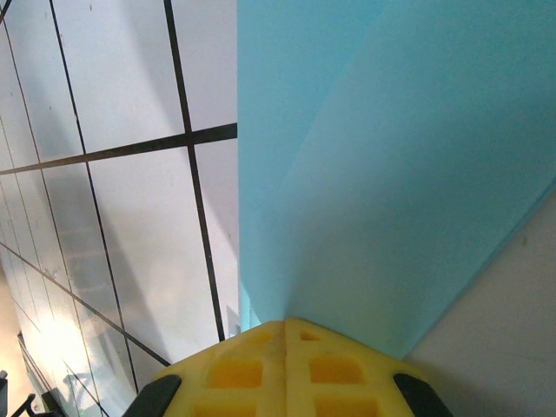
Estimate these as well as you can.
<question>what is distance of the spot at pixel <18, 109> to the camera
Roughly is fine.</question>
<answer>25 centimeters</answer>
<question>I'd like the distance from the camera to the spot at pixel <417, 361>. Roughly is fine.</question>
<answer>7 centimeters</answer>
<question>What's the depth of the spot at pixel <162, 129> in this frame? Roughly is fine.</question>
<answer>12 centimeters</answer>
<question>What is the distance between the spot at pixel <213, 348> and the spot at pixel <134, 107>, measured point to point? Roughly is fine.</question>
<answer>10 centimeters</answer>
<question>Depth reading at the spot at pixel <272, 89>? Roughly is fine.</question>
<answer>8 centimeters</answer>
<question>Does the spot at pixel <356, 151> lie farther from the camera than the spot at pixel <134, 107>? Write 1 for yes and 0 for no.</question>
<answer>0</answer>
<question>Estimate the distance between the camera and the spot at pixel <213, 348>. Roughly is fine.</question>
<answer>7 centimeters</answer>
